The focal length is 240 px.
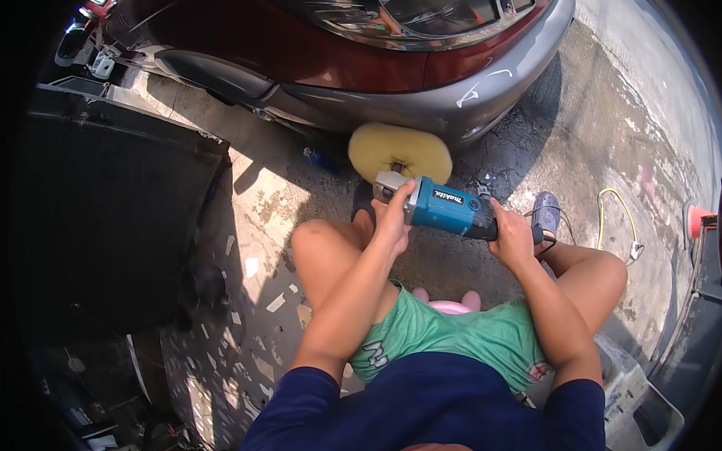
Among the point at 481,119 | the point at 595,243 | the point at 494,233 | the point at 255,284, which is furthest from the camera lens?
the point at 255,284

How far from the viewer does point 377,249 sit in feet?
1.362

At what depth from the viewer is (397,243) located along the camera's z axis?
1.416 ft

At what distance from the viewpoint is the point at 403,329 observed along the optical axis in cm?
44.7

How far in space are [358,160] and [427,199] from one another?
0.195m

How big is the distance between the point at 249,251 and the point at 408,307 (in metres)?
0.969

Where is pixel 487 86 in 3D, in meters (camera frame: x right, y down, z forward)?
(0.202, -0.231, 0.301)

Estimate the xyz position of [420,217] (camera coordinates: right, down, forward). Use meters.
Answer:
(0.114, -0.015, 0.450)

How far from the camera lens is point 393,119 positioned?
1.376ft

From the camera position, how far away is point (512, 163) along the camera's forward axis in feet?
2.511

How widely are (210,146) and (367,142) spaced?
1099mm

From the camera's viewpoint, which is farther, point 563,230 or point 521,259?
point 563,230

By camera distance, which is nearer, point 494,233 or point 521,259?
point 521,259

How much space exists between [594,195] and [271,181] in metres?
1.521

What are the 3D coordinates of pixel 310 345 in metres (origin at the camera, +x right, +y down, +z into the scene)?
(-0.086, 0.196, 0.352)

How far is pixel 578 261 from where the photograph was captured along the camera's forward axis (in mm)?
381

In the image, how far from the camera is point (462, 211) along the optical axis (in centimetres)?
42.7

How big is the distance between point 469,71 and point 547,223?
2.042 feet

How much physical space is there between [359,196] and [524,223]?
0.639 m

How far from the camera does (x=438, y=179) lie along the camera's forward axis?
501 mm

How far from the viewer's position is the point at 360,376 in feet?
1.504

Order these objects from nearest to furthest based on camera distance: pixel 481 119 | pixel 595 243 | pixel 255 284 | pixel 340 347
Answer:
pixel 340 347 → pixel 481 119 → pixel 595 243 → pixel 255 284

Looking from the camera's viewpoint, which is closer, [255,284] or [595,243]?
[595,243]
